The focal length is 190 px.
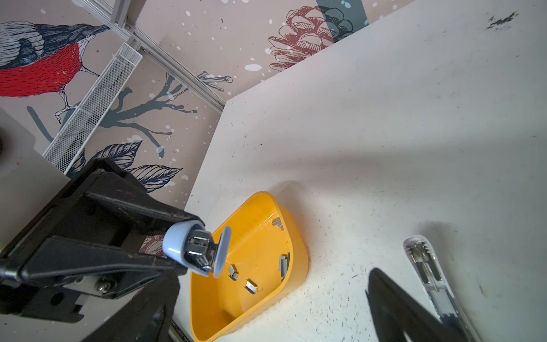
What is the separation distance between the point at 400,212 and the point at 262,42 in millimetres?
567

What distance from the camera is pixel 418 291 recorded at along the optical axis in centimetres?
21.5

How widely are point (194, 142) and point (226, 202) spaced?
0.39 m

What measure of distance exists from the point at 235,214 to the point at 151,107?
57.1 cm

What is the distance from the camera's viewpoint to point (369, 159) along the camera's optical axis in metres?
0.31

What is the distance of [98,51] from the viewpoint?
0.60 meters

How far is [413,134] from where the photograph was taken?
0.934ft

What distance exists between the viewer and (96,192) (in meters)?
0.13

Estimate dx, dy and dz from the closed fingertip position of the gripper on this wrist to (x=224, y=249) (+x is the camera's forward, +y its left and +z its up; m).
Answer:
(0.026, 0.029, 0.003)

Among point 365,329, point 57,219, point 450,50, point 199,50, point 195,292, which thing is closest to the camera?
point 57,219

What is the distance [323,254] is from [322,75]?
1.282 ft

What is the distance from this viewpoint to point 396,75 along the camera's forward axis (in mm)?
343

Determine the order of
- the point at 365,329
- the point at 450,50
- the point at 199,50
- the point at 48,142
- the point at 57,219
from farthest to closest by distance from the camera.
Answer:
the point at 199,50
the point at 48,142
the point at 450,50
the point at 365,329
the point at 57,219

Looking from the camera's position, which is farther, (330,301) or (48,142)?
(48,142)

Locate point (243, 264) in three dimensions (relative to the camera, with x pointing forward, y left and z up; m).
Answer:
(0.392, 0.060, -0.185)

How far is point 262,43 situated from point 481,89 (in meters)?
0.53

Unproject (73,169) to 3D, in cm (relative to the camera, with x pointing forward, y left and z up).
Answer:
(54.5, 56.9, -0.3)

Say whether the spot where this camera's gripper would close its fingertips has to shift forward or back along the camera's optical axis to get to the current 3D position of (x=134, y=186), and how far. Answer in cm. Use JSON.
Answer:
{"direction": "forward", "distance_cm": 4.8}

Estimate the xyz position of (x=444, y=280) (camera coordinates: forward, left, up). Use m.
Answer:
(0.192, -0.172, -0.106)

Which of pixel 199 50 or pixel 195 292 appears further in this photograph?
pixel 199 50

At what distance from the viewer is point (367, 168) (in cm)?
31.0

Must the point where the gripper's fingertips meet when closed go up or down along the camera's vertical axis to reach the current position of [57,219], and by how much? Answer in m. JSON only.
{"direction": "up", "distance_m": 0.020}

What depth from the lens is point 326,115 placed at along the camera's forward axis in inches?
16.41

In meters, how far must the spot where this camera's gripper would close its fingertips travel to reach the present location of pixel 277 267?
0.27

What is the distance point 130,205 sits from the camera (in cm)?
13.3

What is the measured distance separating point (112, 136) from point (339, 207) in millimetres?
709
